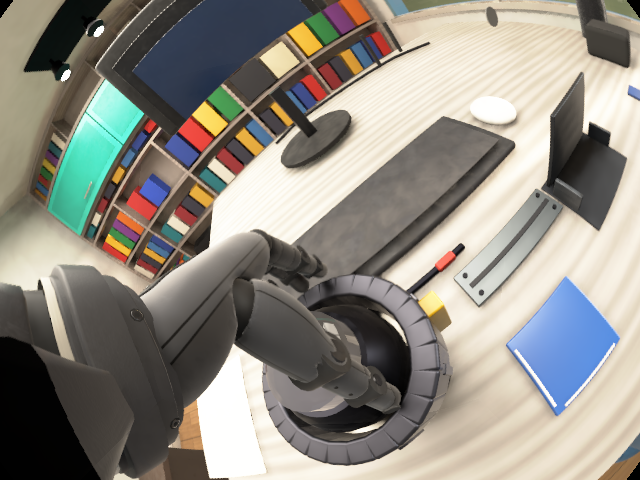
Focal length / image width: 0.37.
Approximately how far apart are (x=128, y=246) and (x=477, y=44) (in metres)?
3.364

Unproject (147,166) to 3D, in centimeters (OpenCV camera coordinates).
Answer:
(-177.9, -75.8, 188.1)

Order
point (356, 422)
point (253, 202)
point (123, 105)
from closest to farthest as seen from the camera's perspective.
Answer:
point (356, 422), point (253, 202), point (123, 105)

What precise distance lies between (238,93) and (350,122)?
1.726m

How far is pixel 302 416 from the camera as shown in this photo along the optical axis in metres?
0.128

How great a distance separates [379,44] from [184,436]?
13.963 ft

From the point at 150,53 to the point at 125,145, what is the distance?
65.76 inches

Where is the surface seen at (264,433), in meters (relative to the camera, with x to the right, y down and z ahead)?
(-0.105, 0.366, 0.329)

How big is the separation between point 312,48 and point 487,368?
7.798 feet

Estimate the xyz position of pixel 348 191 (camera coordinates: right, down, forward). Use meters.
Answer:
(0.070, -0.119, 0.564)

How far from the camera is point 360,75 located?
106.4cm

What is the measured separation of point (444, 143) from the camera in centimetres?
41.4

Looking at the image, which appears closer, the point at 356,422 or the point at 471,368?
the point at 356,422

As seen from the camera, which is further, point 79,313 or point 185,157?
point 185,157

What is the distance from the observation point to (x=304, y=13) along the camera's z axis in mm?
511

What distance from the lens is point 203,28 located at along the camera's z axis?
44.6cm

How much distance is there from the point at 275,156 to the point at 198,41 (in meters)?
0.628

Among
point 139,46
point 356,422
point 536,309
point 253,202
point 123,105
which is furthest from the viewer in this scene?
point 123,105

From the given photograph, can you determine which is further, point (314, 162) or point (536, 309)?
point (314, 162)

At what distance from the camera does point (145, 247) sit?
223.6 cm

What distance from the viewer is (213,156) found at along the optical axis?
2.114 metres

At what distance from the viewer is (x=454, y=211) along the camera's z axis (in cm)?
36.0

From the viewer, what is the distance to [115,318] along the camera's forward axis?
3.5 cm
